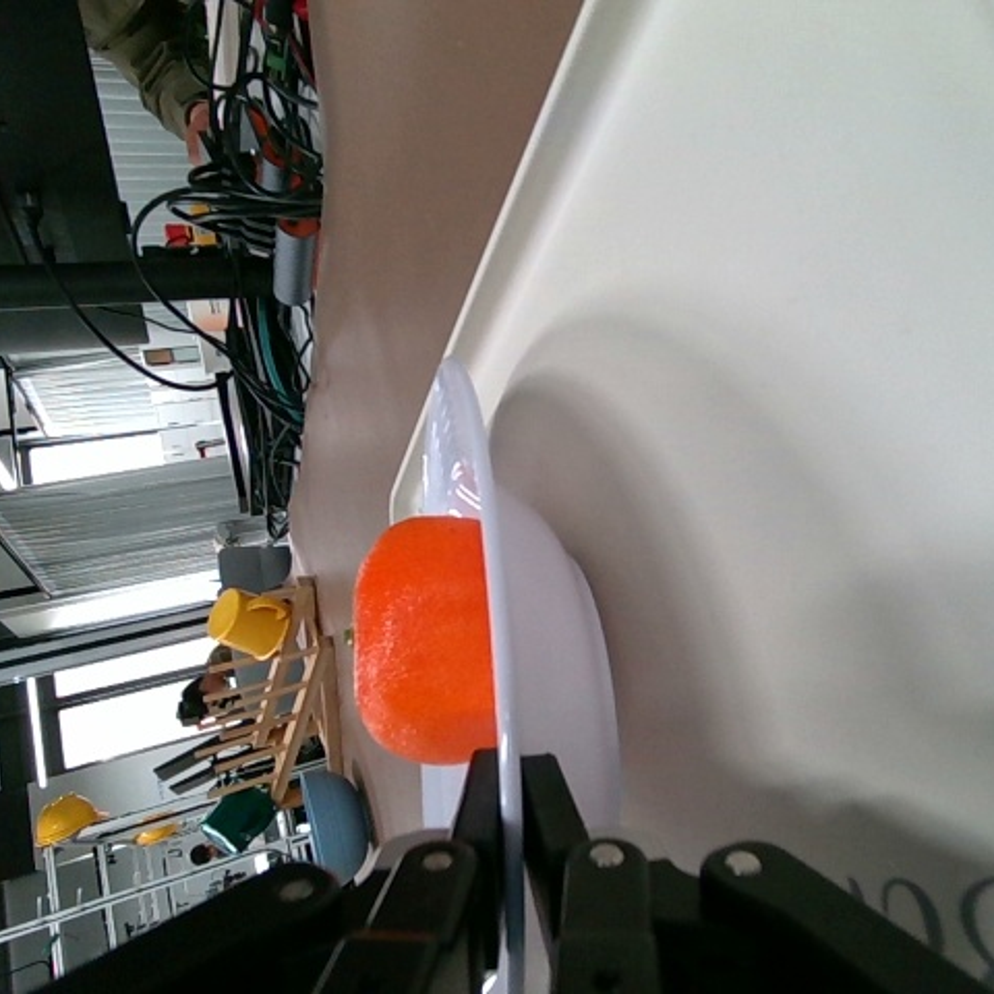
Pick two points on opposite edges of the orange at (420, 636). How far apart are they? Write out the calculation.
Physical size ≈ 6.6 cm
Opposite edges: (412, 519), (429, 763)
Apparent size = √((429 − 412)² + (763 − 519)²) = 245 px
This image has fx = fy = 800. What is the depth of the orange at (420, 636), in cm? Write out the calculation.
Depth = focal length × physical size / apparent size = 800 × 6.6 / 245 = 21.6 cm
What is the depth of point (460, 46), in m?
0.271
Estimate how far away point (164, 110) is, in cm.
110.7
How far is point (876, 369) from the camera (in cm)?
12.8
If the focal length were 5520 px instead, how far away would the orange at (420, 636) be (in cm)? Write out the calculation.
Depth = focal length × physical size / apparent size = 5520 × 6.6 / 245 = 148.7 cm
